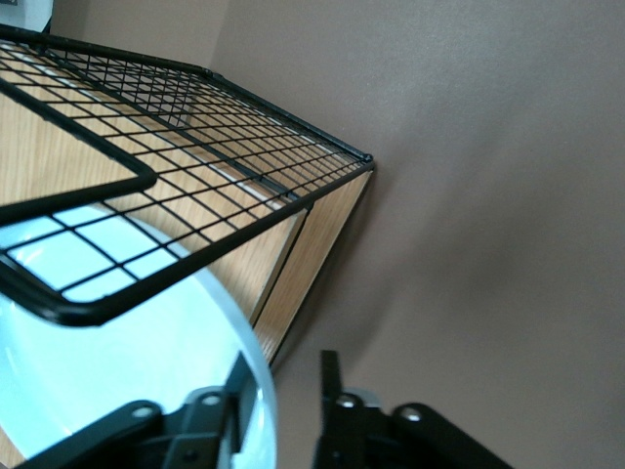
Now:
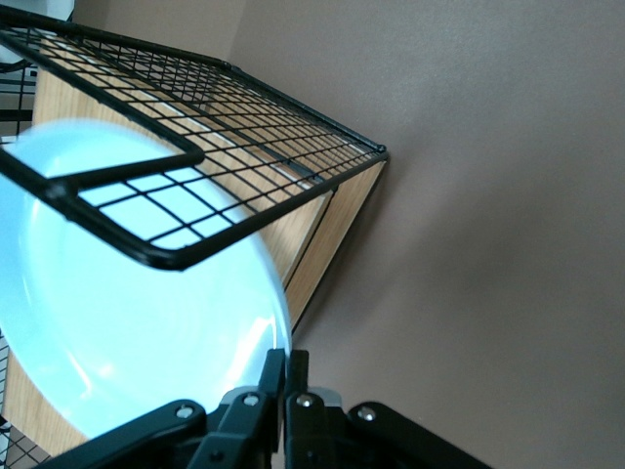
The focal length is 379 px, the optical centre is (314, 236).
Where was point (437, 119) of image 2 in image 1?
[425, 127]
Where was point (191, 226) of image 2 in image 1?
[125, 265]
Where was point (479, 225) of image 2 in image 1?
[469, 236]
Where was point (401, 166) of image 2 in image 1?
[389, 175]
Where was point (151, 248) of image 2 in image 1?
[61, 303]
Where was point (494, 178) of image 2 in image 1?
[484, 188]
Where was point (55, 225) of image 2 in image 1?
hidden
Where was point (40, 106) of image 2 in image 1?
out of view
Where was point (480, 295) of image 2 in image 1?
[472, 308]
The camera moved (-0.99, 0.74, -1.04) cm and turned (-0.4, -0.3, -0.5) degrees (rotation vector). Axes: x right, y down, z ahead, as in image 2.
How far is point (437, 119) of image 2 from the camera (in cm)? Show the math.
Match in image 1: (425, 127)
Lens distortion: small
Without the rotation = (425, 127) rotated by (0.4, 0.3, 0.5) degrees = (428, 125)
Disparity in x = 428 − 437 = -9 px, too small to triangulate
Depth ≈ 27.4 cm
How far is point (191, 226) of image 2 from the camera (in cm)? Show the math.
Match in image 1: (125, 265)
Lens distortion: small
Without the rotation = (125, 265) rotated by (0.4, 0.3, 0.5) degrees = (127, 261)
Disparity in x = 127 − 191 = -64 px
Pixels from centre = 127 − 314 = -187 px
Depth = (focal length × move right − pixels from centre × move ahead) ÷ disparity = (379 × (-0.99) − (-187) × (-1.04)) ÷ (-64) = (-375.21 − 194.48) ÷ (-64) = -569.69 ÷ (-64) = 8.9 cm
